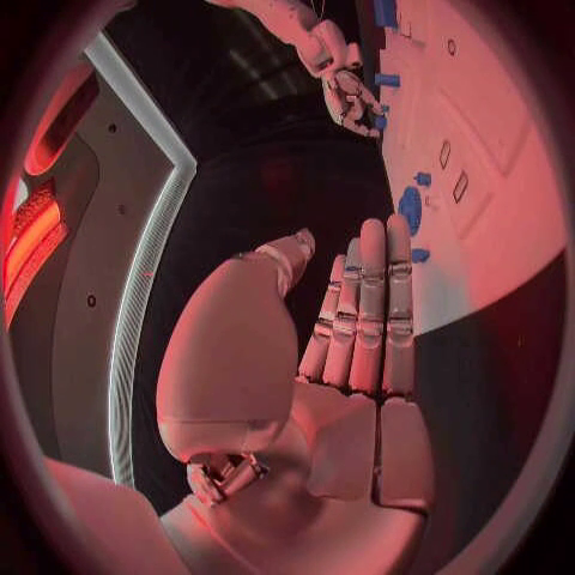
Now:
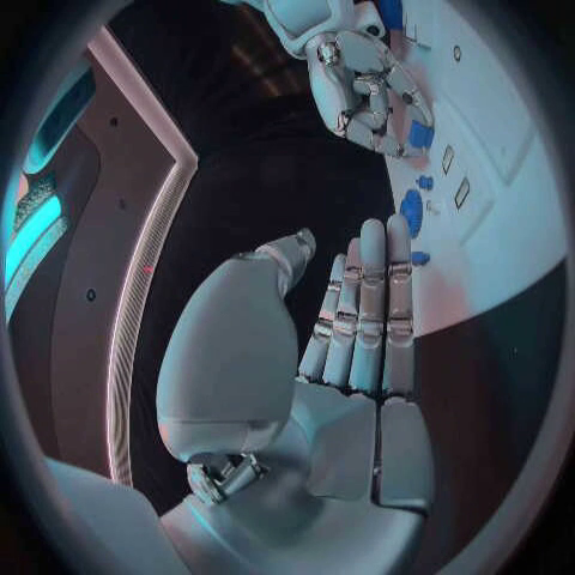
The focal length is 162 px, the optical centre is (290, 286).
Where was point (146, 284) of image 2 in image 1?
[147, 289]
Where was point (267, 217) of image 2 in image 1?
[267, 219]
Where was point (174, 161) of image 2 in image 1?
[172, 166]
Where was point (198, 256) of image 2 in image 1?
[198, 260]
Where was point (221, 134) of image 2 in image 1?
[219, 138]
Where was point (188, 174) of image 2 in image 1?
[187, 178]
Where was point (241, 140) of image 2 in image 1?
[240, 144]
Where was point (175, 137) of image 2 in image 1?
[174, 141]
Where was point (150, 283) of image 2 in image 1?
[150, 287]
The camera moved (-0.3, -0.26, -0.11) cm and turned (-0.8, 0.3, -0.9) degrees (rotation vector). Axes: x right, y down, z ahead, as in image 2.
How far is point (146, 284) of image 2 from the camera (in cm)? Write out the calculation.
Match in image 1: (147, 289)
Lens distortion: too large to triangulate
Depth by eye ≈ 99.8 cm
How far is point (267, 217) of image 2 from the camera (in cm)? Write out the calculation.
Match in image 1: (267, 219)
Lens distortion: too large to triangulate
Depth by eye ≈ 79.3 cm
